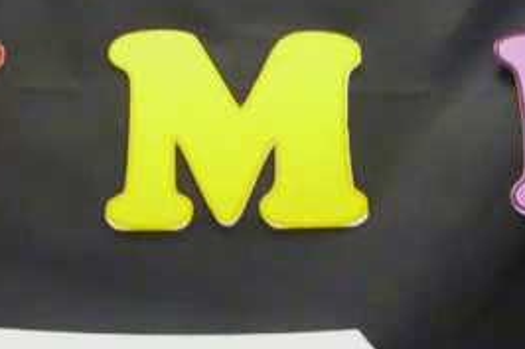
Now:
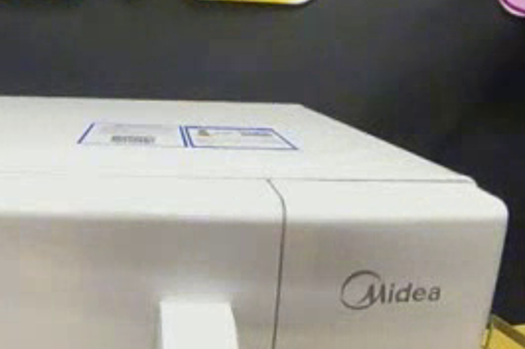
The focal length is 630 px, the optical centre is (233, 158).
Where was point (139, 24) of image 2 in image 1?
[232, 247]
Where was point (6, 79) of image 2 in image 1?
[134, 290]
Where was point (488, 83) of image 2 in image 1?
[507, 267]
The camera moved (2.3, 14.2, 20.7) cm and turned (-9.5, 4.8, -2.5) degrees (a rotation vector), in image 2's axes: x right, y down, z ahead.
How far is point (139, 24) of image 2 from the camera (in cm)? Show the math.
Match in image 1: (232, 247)
Lens distortion: too large to triangulate
Depth by eye ≈ 60.3 cm
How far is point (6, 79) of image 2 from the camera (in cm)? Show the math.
Match in image 1: (134, 290)
Lens distortion: too large to triangulate
Depth by eye ≈ 58.6 cm
